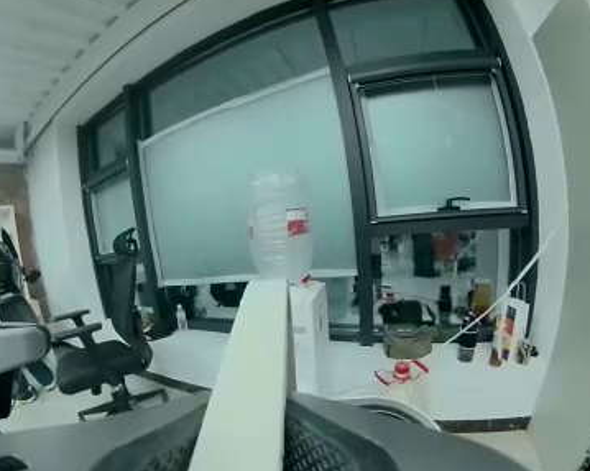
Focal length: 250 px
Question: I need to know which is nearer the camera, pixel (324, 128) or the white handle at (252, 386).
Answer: The white handle at (252, 386).

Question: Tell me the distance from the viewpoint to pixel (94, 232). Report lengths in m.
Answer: 2.122 metres.

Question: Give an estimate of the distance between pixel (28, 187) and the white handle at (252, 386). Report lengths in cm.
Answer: 405.4 centimetres.

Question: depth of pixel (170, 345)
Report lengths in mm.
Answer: 1534 millimetres.

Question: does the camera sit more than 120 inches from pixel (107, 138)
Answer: No.

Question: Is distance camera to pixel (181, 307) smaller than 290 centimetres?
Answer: Yes.

